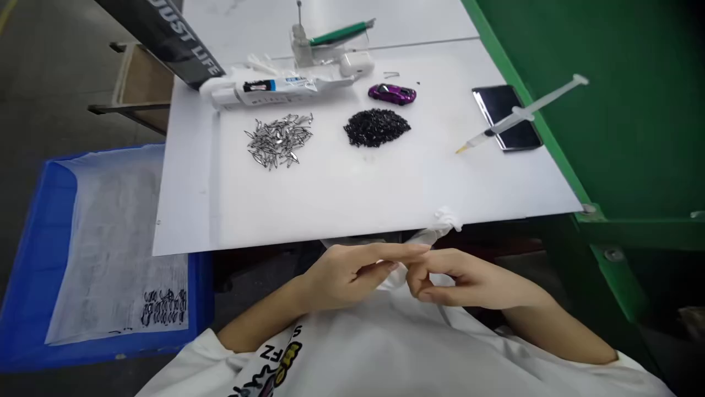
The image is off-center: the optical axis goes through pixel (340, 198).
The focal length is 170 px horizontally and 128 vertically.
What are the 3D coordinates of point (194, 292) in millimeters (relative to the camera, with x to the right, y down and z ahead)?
(-282, 240, 336)

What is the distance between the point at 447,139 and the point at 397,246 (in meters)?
0.232

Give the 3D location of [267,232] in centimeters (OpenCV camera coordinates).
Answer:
(-9.6, 5.7, 22.8)

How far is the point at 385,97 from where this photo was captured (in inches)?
10.68

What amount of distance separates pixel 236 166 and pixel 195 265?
29.4cm

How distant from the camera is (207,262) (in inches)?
15.40

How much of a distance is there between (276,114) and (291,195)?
18.1 centimetres

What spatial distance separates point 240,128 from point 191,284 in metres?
0.397

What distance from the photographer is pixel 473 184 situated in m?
0.237

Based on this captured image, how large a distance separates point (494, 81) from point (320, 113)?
1.045 feet

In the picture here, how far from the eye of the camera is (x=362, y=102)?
0.918 ft

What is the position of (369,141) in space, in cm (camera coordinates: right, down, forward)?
(4.3, -11.2, 25.4)

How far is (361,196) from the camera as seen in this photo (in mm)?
236

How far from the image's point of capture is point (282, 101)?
0.276m

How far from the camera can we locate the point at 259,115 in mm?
278

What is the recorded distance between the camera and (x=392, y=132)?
0.253 meters

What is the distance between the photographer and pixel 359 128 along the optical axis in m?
0.255

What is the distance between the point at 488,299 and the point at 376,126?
280 mm
